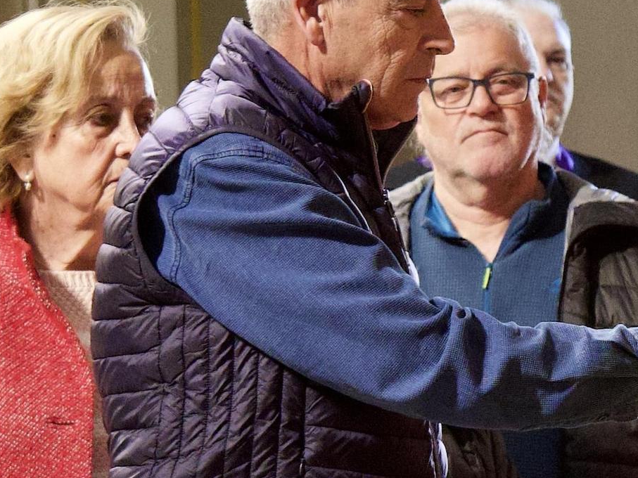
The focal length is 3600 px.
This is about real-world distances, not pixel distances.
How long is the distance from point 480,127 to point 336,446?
2431mm

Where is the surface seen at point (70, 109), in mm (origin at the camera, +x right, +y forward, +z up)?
(-332, 4829, 174)

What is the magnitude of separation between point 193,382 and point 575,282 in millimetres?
2152

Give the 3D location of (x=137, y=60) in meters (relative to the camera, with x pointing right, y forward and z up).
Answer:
(-0.25, 4.99, 0.25)

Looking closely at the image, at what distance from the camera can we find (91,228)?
4883 millimetres

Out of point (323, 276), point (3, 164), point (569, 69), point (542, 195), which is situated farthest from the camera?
point (569, 69)

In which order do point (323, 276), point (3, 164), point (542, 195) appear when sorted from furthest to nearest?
1. point (542, 195)
2. point (3, 164)
3. point (323, 276)

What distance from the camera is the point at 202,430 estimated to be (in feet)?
11.5

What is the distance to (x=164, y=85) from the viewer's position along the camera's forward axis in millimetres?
9874

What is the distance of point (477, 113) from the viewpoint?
5896 millimetres

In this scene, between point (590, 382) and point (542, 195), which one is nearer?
point (590, 382)

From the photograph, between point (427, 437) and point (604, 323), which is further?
point (604, 323)

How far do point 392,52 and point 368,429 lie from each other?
0.49 metres

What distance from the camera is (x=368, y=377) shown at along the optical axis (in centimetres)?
341

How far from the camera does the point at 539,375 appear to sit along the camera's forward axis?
139 inches

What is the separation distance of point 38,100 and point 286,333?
4.91ft

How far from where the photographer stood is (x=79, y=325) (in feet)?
15.7

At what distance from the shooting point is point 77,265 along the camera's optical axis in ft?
16.0

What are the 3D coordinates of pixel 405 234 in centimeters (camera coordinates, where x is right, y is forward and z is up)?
(14, 596, 1)

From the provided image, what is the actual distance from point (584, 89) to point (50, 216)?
23.4 feet

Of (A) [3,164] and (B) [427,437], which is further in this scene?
(A) [3,164]

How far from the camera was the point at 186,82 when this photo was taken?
10420 mm

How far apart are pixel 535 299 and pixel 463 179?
310mm
